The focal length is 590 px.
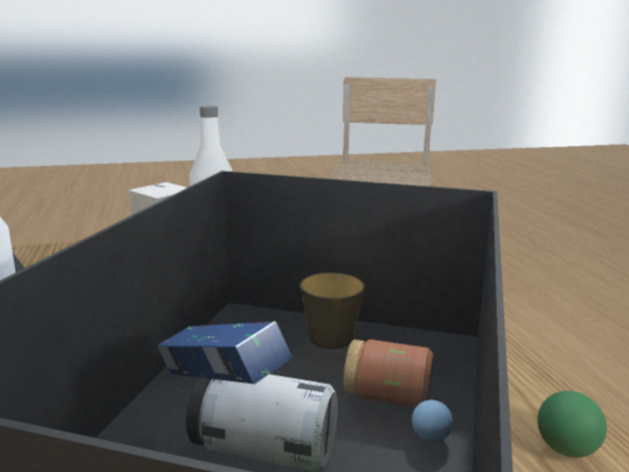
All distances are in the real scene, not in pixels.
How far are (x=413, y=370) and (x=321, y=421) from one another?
0.496 ft

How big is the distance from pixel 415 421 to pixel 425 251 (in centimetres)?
27.9

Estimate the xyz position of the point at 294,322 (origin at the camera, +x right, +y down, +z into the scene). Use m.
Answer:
(-0.031, 0.131, 0.893)

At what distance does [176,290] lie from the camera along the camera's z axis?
778mm

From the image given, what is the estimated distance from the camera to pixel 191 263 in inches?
31.98

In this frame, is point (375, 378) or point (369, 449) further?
point (375, 378)

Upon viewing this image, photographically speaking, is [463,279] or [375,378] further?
[463,279]

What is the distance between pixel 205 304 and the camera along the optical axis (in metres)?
0.872

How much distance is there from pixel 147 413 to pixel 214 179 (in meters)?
0.341

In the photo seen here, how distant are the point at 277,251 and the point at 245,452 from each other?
0.378 m

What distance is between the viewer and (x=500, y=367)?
1.207 feet

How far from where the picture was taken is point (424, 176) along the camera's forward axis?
8.324ft

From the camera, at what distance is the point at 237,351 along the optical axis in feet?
1.633

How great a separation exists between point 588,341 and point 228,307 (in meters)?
1.652

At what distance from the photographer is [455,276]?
838 millimetres

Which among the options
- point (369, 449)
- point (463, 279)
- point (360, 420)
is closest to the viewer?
point (369, 449)

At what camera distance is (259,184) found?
876mm

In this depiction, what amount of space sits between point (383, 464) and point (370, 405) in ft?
0.329

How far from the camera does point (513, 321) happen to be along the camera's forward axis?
2265 mm

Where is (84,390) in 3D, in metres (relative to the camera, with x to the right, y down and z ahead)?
(-0.236, 0.159, 0.605)

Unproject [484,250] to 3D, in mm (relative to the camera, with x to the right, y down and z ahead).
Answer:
(235, 19, 815)

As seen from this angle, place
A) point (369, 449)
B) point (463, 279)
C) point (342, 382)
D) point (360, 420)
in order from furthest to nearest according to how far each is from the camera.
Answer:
point (463, 279)
point (342, 382)
point (360, 420)
point (369, 449)

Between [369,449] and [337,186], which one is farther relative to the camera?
[337,186]
